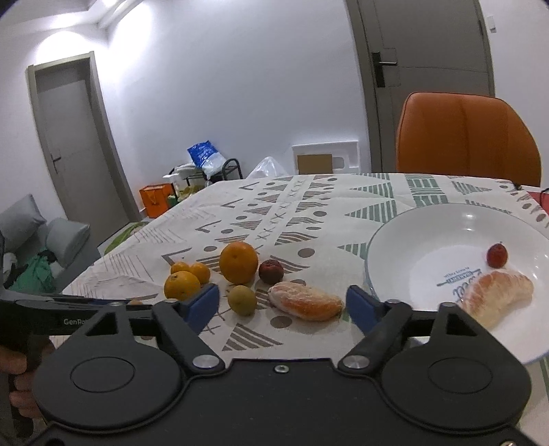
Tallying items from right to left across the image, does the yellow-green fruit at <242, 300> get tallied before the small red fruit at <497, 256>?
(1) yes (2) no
2

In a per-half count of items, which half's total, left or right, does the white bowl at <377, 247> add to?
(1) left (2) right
2

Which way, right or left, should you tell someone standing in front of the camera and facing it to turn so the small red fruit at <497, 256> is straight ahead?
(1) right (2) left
2

